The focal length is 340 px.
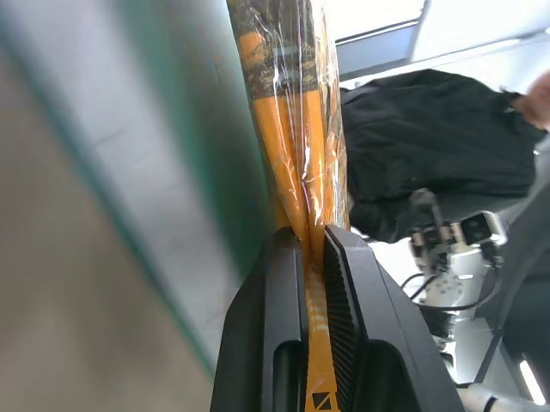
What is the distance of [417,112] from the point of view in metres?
0.915

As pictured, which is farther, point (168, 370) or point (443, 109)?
point (443, 109)

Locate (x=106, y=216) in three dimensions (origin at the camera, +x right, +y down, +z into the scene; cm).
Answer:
(-6.2, 0.3, 12.3)

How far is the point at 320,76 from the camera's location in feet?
0.305

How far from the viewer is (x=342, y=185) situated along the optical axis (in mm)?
114

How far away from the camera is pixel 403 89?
93.2cm

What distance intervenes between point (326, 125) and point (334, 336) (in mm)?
57

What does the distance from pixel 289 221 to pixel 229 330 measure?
1.54 inches

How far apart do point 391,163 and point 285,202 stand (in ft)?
2.834

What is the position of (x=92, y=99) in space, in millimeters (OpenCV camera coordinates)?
(-67, -40, 122)

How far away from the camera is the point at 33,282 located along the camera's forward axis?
91 mm

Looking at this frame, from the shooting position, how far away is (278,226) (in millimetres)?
100

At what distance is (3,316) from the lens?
0.082 meters

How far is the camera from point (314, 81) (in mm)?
91

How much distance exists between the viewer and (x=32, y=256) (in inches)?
3.61

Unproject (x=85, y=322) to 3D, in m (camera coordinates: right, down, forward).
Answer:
(-0.061, 0.037, 0.107)

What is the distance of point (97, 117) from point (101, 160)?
1.6cm

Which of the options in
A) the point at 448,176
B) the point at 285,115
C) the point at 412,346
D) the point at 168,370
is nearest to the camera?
the point at 412,346

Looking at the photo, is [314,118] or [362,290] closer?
[362,290]

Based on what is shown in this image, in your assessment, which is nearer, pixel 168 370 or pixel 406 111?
pixel 168 370

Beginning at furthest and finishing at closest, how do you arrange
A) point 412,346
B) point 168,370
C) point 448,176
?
point 448,176
point 168,370
point 412,346

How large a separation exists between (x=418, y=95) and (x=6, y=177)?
1.004 m

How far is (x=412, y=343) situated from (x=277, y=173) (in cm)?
5.2
